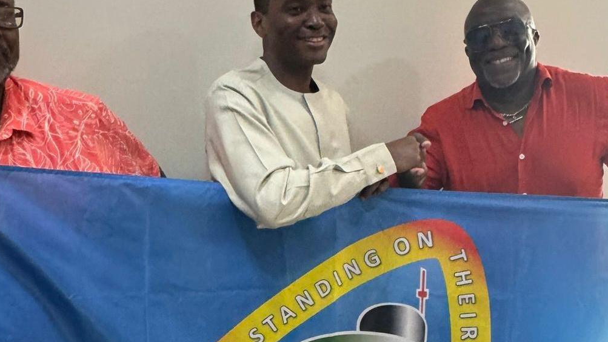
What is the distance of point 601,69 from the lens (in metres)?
2.08

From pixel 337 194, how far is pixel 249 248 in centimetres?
25

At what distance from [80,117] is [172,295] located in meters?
0.47

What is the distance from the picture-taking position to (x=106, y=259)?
4.21ft

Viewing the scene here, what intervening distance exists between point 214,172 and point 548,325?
898mm

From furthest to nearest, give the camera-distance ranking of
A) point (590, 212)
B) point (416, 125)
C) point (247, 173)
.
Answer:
point (416, 125) > point (590, 212) > point (247, 173)

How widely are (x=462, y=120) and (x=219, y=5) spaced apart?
753 millimetres

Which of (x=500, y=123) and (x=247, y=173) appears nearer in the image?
(x=247, y=173)

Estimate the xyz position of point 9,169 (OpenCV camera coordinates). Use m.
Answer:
(-0.59, 0.00, 1.22)

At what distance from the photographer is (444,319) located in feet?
4.75

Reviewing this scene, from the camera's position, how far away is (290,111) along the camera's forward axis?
1.42 m

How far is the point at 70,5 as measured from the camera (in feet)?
5.29

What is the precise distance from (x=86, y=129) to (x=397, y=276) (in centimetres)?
81

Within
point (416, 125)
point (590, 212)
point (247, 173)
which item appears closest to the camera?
point (247, 173)

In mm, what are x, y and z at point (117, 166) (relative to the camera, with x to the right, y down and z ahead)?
(-445, -11, 1457)

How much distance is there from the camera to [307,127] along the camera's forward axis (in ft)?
4.76

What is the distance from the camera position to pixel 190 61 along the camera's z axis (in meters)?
1.72

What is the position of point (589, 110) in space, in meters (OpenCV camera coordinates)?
(0.79, -0.17, 1.66)

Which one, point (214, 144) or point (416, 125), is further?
point (416, 125)

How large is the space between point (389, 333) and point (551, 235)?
1.53ft

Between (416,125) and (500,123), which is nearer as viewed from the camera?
(500,123)

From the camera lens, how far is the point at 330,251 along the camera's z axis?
1.39 m

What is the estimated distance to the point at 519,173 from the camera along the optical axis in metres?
1.61
